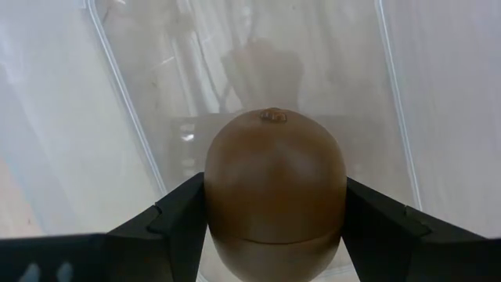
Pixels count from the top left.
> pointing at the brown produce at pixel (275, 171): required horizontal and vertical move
Left 3 millimeters; up 20 millimeters
